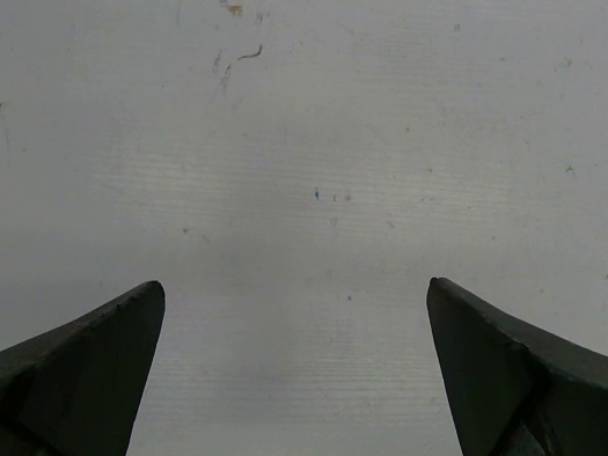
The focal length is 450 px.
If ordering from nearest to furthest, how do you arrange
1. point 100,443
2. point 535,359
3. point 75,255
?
point 535,359 < point 100,443 < point 75,255

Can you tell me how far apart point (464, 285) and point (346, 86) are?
0.138 meters

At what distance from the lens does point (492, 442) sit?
9.8 centimetres

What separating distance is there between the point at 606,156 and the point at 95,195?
30.9cm

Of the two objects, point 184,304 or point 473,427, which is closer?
point 473,427

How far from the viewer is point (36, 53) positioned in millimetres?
255

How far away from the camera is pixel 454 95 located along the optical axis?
0.268 metres

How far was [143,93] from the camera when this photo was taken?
258mm

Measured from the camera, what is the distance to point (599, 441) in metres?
0.061

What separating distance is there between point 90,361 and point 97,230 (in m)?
0.172

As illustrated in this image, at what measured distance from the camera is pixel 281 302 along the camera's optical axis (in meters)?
0.261

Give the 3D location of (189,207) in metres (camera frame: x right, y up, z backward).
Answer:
(-0.065, 0.012, -0.259)

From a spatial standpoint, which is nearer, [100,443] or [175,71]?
[100,443]

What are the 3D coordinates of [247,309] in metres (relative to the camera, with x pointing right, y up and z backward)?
(-0.032, -0.046, -0.260)

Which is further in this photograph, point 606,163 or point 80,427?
point 606,163

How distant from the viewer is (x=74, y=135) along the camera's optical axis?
25.6 centimetres

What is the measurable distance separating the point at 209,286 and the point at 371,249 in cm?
9.5

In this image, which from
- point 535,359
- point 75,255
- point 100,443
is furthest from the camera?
point 75,255

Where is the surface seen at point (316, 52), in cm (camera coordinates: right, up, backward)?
(0.8, 10.4, -26.4)

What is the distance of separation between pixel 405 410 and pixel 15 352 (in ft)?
0.737

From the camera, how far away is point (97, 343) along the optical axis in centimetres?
10.4

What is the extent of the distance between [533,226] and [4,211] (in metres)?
0.307

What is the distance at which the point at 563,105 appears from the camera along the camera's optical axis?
0.271 meters
